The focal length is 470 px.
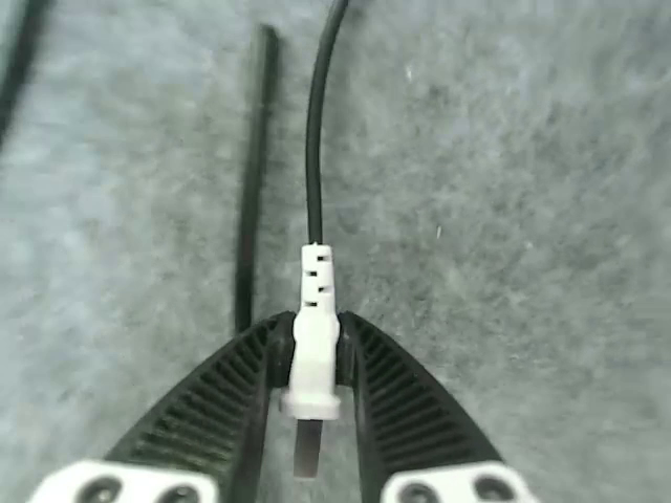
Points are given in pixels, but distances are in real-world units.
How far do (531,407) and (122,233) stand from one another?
0.123m

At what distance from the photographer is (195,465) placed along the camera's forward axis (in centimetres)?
7.9

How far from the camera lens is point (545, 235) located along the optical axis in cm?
12.5

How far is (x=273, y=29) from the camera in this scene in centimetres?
11.9

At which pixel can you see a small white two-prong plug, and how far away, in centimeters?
[316,351], 11.7 centimeters

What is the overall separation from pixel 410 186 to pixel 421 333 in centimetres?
4.1

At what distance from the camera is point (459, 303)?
0.424ft

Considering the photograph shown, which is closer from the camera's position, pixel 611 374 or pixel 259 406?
pixel 259 406

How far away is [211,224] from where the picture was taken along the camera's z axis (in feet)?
0.422

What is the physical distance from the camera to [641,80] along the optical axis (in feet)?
0.385

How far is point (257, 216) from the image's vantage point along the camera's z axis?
0.128 meters

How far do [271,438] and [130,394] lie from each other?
0.140 ft

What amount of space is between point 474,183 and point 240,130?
6.3cm

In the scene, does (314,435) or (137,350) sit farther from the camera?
(137,350)

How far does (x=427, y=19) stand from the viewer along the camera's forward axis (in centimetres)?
11.7

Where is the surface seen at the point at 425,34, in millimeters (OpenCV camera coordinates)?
(20, -54, 118)

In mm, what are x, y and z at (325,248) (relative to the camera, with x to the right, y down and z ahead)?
(-5, -1, 123)
